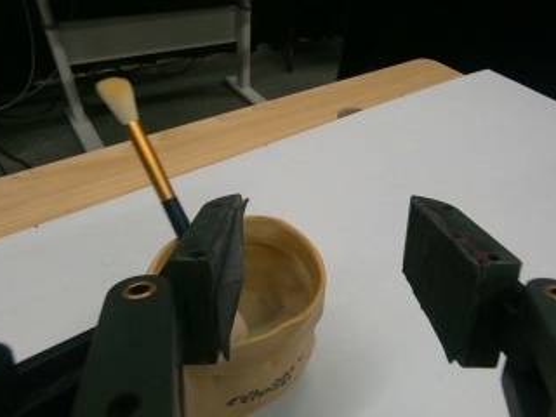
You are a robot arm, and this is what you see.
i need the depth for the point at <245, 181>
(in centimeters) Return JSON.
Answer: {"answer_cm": 32.6}
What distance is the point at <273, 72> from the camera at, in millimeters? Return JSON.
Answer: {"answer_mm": 2048}
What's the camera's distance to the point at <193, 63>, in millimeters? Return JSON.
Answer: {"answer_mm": 2040}
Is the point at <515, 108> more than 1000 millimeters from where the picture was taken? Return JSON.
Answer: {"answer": false}
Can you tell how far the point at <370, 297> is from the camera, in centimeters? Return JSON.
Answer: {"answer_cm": 25.1}
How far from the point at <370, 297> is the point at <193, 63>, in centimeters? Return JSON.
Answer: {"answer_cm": 204.3}
